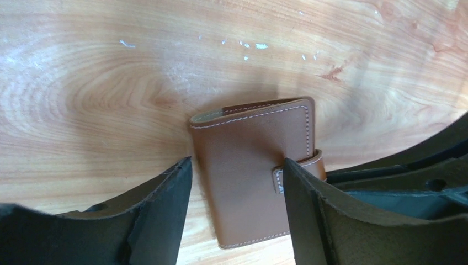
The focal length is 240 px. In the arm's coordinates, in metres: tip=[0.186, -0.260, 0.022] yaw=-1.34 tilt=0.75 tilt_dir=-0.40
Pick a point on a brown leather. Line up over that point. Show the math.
Brown leather: pixel (250, 134)
Going straight down, the gripper lands at: (236, 162)
Error right in the image ≈ 0.005 m
Error up in the image ≈ 0.020 m
Image right, in the arm's axes = (cos(yaw), sin(yaw)) = (cos(-1.34), sin(-1.34)) = (0.229, -0.973)
Image up, in the arm's axes = (-sin(yaw), cos(yaw)) = (0.973, 0.229)
Move = error right * image right + error up * image up = 0.005 * (0.229, -0.973) + 0.020 * (0.973, 0.229) = (0.021, 0.000) m
New position = tip + move = (0.186, -0.260) + (0.021, 0.000) = (0.207, -0.260) m
Length of the move = sqrt(0.021^2 + 0.000^2) = 0.021 m
Lined up before the move (within 0.02 m)? 0.021 >= 0.02, so no
